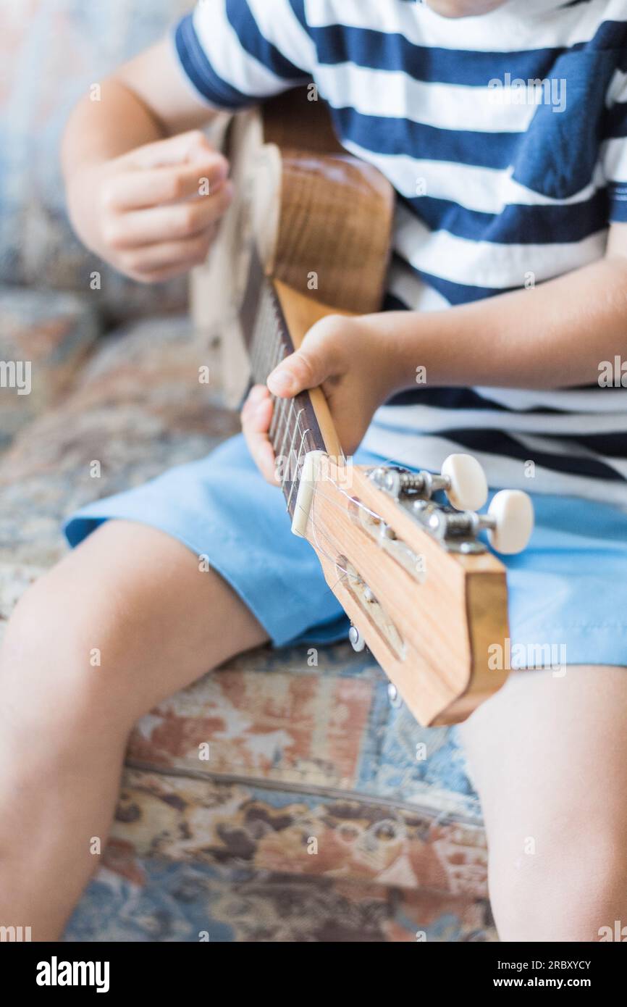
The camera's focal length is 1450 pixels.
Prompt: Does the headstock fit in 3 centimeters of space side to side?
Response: no

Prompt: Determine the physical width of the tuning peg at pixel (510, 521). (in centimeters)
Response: 1.5 centimeters

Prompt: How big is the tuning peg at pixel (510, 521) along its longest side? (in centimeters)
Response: 2.2 centimeters

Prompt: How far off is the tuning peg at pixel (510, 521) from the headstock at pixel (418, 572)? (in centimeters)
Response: 3.7 centimeters

